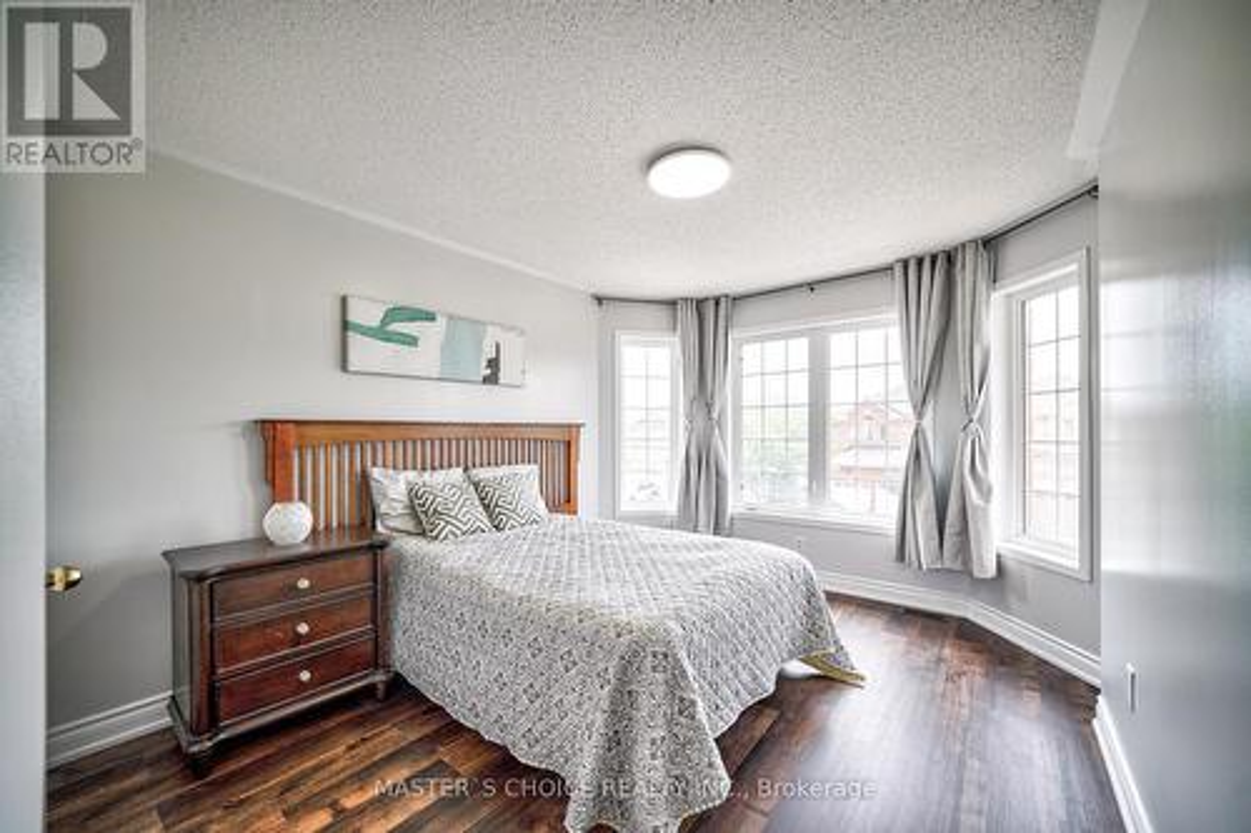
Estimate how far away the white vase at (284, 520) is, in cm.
213.5
